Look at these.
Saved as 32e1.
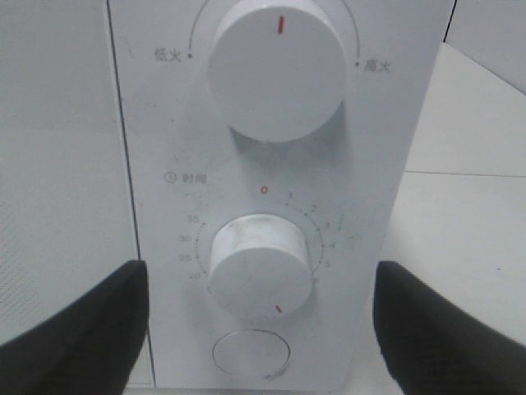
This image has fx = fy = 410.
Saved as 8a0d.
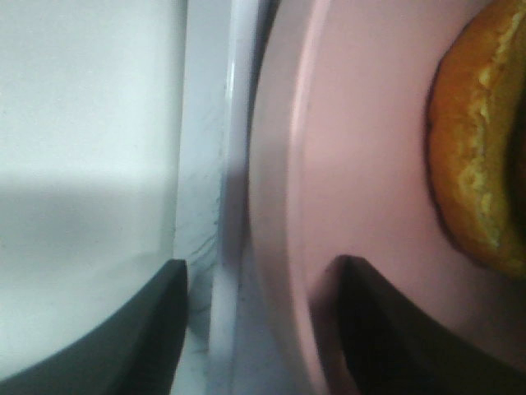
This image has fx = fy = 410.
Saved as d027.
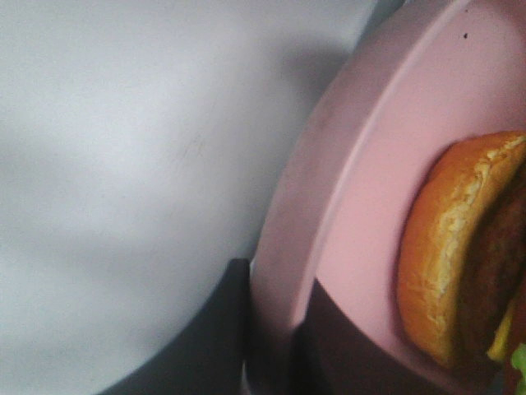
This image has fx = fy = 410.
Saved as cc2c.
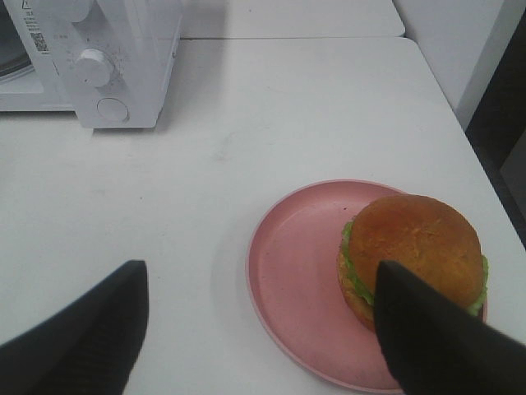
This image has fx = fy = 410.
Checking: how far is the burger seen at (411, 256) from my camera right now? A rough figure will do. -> The burger seen at (411, 256) sits about 29cm away.
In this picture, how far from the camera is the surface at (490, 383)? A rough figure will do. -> Depth: 7cm.
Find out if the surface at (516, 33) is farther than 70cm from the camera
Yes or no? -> no
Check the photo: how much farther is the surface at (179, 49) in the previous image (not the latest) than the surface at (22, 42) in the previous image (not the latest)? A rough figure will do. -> Close to 3cm.
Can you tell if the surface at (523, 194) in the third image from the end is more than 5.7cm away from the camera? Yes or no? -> yes
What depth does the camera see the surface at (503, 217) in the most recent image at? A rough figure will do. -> Close to 45cm.
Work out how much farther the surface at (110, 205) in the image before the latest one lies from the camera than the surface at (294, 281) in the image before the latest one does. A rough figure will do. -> About 10cm further away.
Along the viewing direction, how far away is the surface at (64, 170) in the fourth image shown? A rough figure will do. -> Its depth is about 49cm.
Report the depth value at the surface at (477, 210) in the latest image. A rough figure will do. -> Estimated at 45cm.
